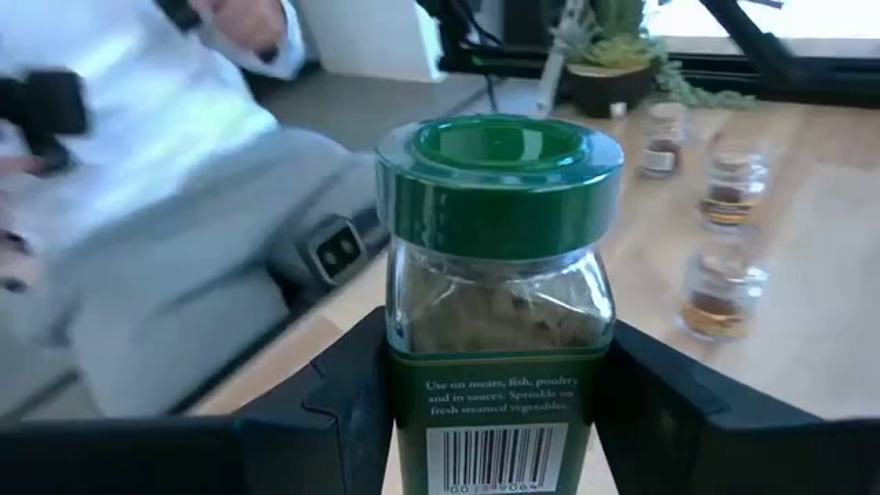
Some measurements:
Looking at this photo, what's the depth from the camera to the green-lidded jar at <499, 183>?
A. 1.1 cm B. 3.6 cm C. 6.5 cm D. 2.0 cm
C. 6.5 cm
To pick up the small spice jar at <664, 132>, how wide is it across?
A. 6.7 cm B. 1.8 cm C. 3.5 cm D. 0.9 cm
C. 3.5 cm
